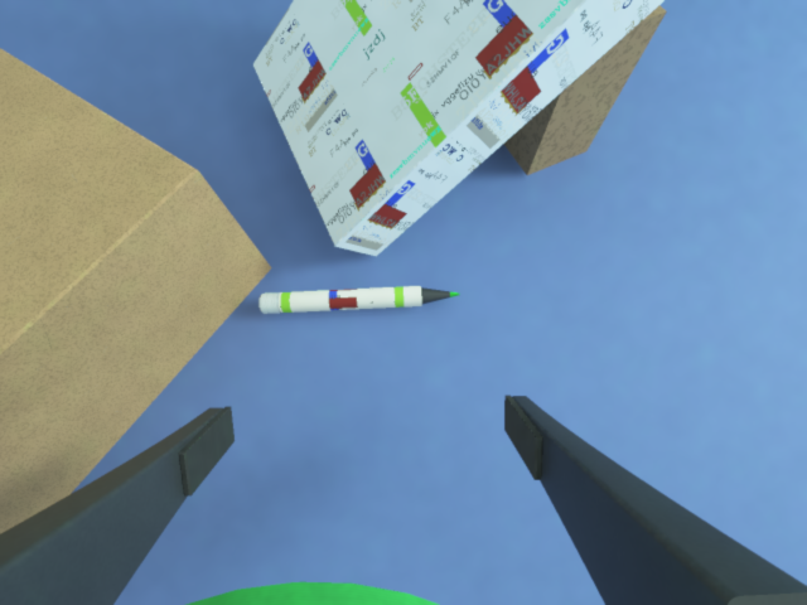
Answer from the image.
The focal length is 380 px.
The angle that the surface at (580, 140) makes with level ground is 90°.
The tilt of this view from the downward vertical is 22°.
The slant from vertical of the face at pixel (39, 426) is 0°.
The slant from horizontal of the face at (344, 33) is 38°.
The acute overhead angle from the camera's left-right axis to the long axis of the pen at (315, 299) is 2°.
